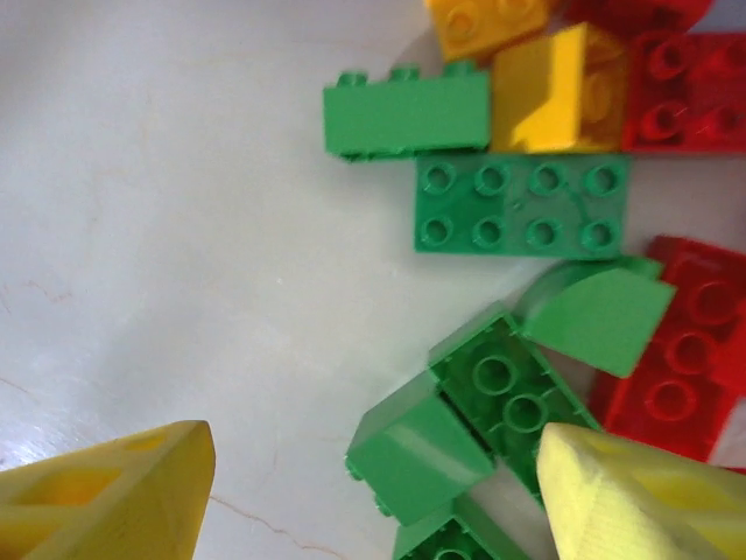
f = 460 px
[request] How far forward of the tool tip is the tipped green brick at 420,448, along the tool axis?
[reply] Approx. 37 millimeters.
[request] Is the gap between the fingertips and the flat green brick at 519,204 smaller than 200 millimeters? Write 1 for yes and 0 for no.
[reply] 1
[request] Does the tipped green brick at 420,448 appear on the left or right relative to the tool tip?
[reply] The answer is right.
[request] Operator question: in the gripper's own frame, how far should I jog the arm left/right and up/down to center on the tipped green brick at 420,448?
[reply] Move the gripper 14 millimeters right and 41 millimeters down.
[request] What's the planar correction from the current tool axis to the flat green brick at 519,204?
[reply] The alignment correction needed for the flat green brick at 519,204 in the gripper frame is 43 millimeters right and 30 millimeters up.
